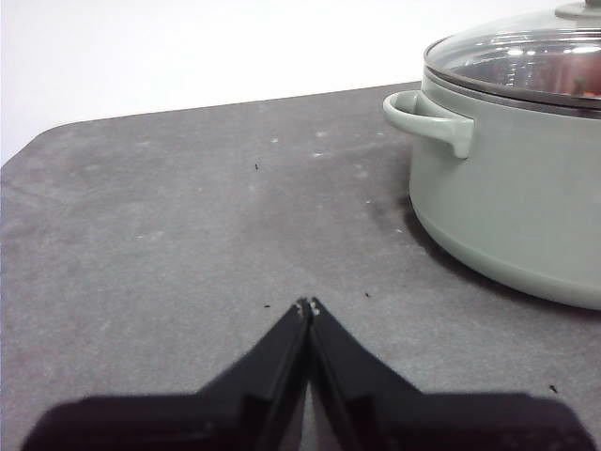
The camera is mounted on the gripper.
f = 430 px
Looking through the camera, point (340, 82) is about 31.1 inches away.
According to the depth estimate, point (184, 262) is 14.5 inches from the camera.
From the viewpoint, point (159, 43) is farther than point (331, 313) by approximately 15.4 inches.
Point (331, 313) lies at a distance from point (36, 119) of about 26.4 inches.
